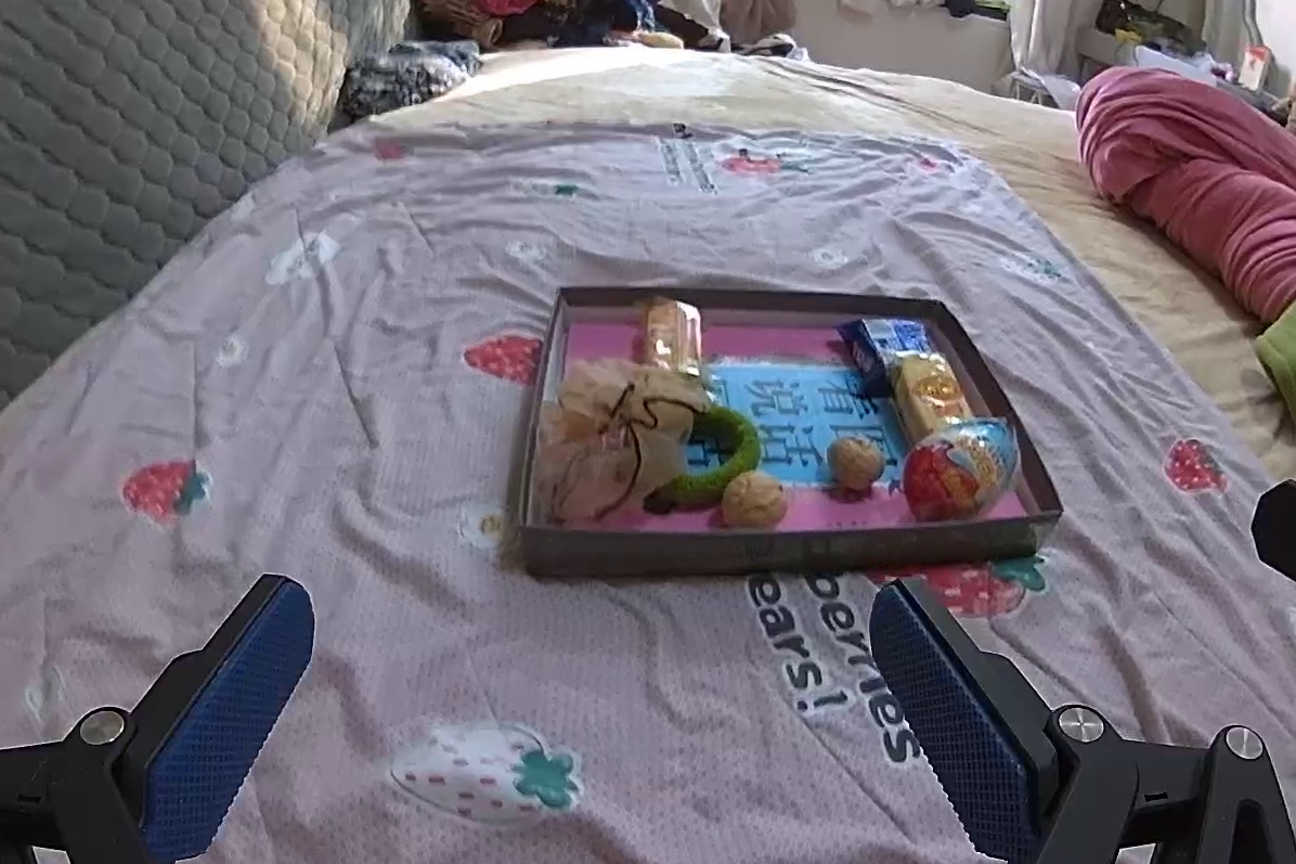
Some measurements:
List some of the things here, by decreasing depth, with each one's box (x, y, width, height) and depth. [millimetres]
- blue snack packet: [838, 319, 95, 78]; 440 mm
- green hair tie: [647, 405, 114, 107]; 392 mm
- yellow snack packet: [891, 353, 83, 91]; 386 mm
- walnut: [828, 437, 58, 56]; 353 mm
- walnut: [722, 472, 65, 57]; 332 mm
- colorful round snack package: [902, 418, 117, 105]; 312 mm

